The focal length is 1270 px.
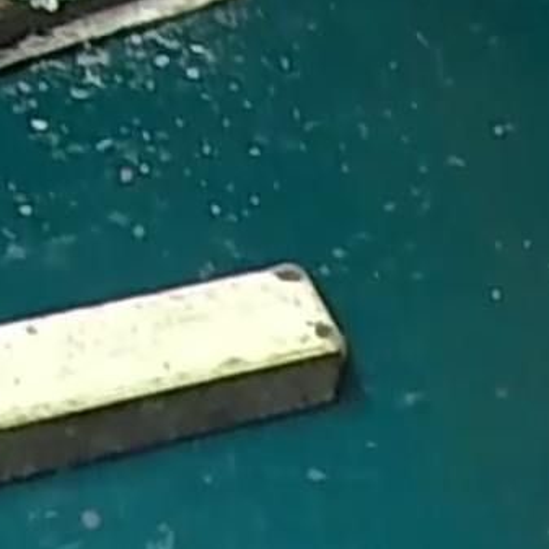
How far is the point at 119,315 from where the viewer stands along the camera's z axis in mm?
265

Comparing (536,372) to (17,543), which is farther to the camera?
(536,372)

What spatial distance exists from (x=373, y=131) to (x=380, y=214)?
0.110 ft

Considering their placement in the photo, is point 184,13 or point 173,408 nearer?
point 173,408

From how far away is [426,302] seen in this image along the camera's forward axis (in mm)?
306

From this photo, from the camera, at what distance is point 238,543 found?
0.815 feet

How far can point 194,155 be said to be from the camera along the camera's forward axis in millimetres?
338

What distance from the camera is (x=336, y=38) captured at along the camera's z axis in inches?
15.01

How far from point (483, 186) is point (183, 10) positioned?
110 millimetres

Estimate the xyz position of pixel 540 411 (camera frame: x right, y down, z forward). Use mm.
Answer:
(58, 30, 281)

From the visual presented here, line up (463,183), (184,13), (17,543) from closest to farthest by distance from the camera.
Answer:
1. (17,543)
2. (463,183)
3. (184,13)

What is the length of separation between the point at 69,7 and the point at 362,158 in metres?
0.097

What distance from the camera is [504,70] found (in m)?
0.378

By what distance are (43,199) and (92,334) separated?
0.066m

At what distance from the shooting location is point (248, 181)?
331 mm

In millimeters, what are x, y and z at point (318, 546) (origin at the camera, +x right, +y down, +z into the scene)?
(9, 54, 250)

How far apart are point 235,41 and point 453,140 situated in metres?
0.073

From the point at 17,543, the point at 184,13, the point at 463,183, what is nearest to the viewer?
the point at 17,543

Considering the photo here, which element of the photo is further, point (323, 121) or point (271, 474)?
point (323, 121)

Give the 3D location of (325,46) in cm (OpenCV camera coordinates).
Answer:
(1.5, -6.6, 37.7)

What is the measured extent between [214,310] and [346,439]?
39 mm

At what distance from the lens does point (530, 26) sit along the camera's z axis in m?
0.398

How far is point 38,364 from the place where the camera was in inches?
9.94
